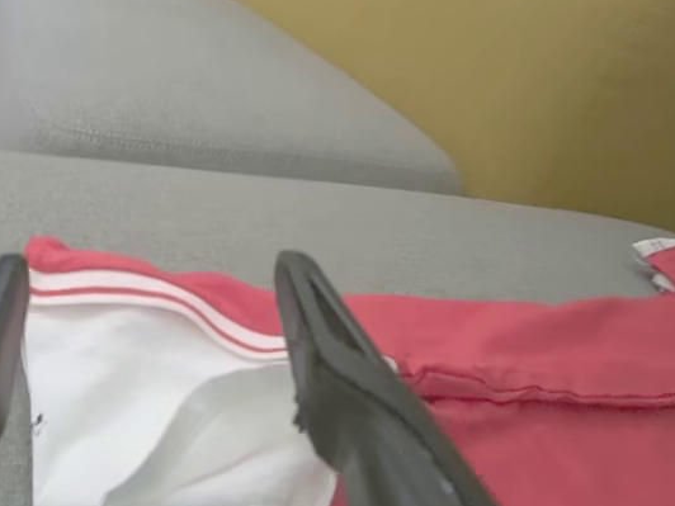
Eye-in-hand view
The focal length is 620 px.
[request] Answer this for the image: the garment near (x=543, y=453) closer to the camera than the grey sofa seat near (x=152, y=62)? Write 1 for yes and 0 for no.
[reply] 1
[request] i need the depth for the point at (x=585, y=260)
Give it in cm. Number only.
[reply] 52.9
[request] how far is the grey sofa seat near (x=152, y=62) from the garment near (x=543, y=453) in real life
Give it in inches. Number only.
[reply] 23.4
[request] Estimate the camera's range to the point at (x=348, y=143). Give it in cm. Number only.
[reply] 72.4
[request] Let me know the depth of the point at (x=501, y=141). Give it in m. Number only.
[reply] 0.843
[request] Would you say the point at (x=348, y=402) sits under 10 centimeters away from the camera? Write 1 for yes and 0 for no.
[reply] 1
